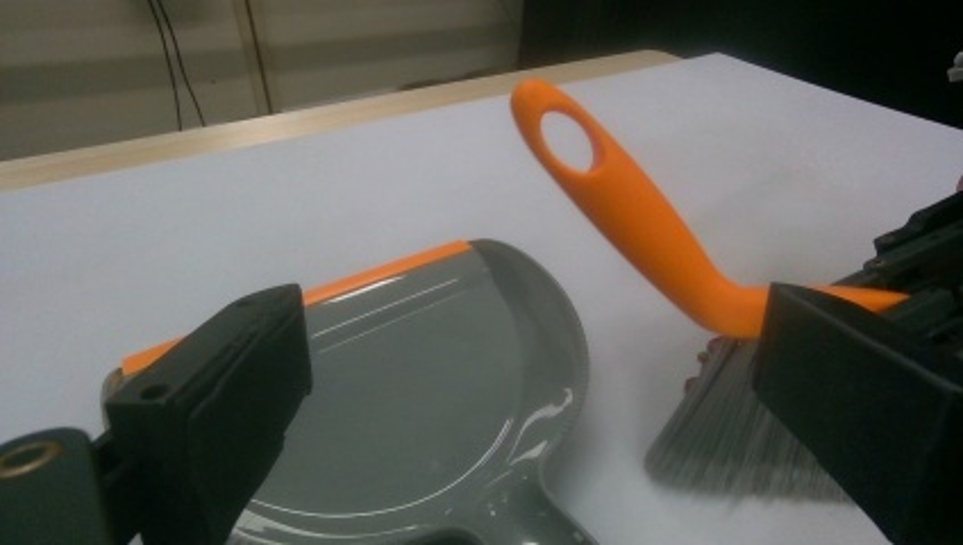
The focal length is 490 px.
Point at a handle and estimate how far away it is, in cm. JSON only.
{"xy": [616, 196], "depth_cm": 15.6}
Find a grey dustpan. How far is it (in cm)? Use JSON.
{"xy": [437, 416], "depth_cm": 20.1}
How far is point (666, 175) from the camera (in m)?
0.379
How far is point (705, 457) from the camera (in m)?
0.194
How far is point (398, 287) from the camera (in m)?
0.255
